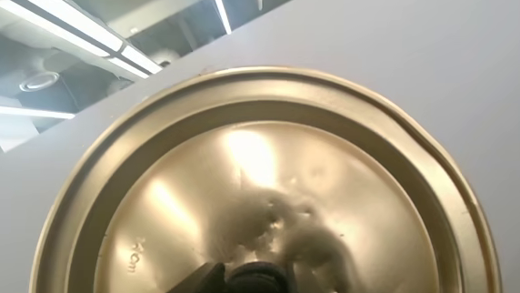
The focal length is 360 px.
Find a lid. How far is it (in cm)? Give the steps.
Location: (274, 165)
Endpoints: (58, 196), (494, 251)
Apparent size = √((494 - 58)² + (251 - 196)²) = 439 px
Physical size ≈ 16.4 cm
Depth = focal length · physical size / apparent size = 360 · 16.4 / 439 = 13.4 cm
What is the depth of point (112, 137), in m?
0.138
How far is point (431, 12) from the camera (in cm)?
47.2
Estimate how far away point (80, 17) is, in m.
2.223
